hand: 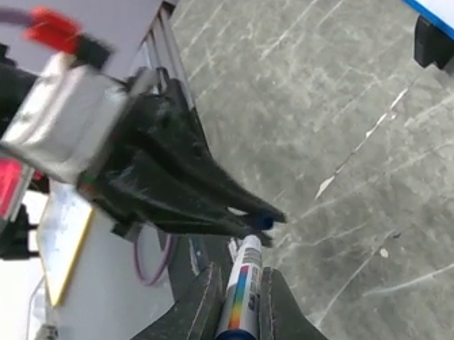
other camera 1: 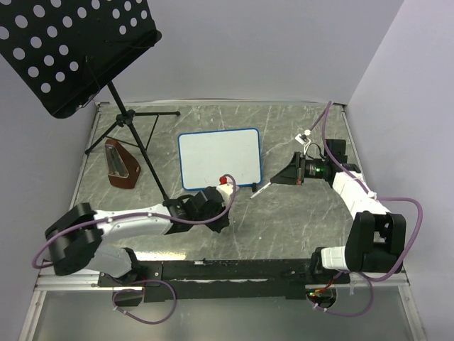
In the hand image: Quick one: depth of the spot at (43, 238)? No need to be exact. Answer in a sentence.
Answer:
Looking through the camera, the spot at (43, 238) is about 116 centimeters away.
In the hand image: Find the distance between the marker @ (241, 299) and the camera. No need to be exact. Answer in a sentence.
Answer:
From the lens, the marker @ (241, 299) is about 13 centimeters away.
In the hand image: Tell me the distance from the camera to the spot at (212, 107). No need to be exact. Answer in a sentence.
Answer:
Measured from the camera, the spot at (212, 107) is 63 centimeters away.
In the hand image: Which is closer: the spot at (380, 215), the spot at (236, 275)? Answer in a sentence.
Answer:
Depth-wise, of the spot at (380, 215) and the spot at (236, 275), the nearer is the spot at (236, 275).
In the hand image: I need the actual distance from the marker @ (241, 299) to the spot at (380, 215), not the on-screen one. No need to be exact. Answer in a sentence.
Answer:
The spot at (380, 215) lies at a distance from the marker @ (241, 299) of about 25 centimeters.
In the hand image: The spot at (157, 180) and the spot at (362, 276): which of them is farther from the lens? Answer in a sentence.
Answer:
Between the spot at (157, 180) and the spot at (362, 276), the object deeper in the scene is the spot at (362, 276).
